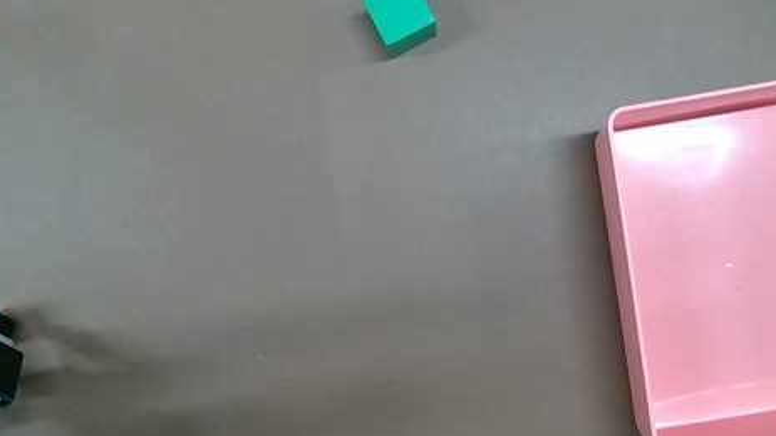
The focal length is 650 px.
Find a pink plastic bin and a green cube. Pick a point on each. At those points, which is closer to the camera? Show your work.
Pink plastic bin: at (763, 210), depth ≈ 62.3 cm
Green cube: at (398, 7), depth ≈ 56.1 cm
Compare the depths: 56.1 < 62.3
Closer to the camera: green cube
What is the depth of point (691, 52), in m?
0.609
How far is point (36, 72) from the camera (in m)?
0.628
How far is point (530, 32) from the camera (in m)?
0.611
